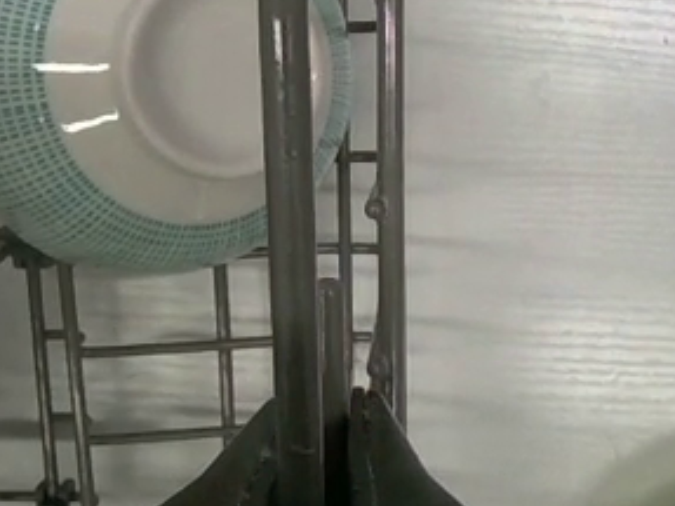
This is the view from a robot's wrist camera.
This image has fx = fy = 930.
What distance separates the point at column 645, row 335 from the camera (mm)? 337 millimeters
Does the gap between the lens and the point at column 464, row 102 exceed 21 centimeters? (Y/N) Y
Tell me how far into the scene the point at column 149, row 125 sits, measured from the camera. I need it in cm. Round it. 21 centimeters
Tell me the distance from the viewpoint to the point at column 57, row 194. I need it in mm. 219 millimeters
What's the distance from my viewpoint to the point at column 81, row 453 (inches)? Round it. 13 inches
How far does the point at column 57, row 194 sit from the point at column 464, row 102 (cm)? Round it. 16 centimeters
